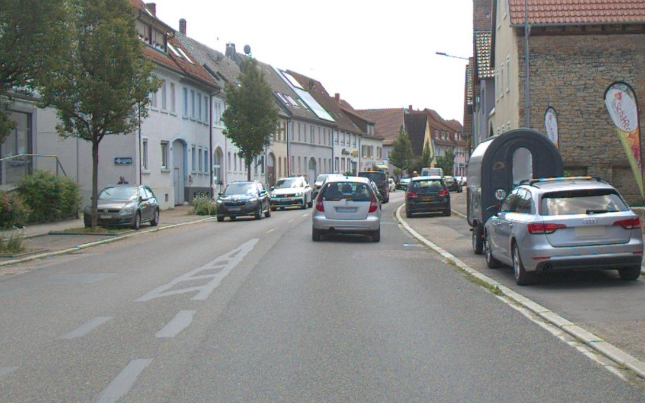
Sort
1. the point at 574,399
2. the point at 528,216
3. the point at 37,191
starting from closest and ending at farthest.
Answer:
the point at 574,399, the point at 528,216, the point at 37,191

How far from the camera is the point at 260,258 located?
18.2 metres

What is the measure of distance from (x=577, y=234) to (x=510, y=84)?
85.8 feet

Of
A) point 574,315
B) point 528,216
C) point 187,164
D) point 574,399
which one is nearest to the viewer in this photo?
point 574,399

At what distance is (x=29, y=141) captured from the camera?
38.3 meters

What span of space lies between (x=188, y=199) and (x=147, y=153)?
7.87 metres

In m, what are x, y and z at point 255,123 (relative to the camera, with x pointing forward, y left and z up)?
(53.66, 3.75, 4.20)

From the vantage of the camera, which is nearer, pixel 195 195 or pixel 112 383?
pixel 112 383

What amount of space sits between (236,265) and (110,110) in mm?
13083

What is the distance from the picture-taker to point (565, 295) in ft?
39.5

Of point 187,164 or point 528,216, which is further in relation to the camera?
point 187,164

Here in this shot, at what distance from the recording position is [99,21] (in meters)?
29.4

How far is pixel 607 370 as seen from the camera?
25.6 ft

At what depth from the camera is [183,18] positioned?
73.7 metres

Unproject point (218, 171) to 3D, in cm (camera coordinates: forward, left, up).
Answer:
(6156, 669, 182)

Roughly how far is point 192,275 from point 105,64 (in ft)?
49.1

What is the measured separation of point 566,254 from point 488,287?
3.79ft

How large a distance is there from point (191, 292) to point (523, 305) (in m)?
4.44

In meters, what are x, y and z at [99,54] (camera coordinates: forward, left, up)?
(28.66, 6.68, 4.20)

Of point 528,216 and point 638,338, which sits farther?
point 528,216

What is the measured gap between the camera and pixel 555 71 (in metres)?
37.1

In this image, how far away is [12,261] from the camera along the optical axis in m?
20.0

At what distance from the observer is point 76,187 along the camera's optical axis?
34962 millimetres
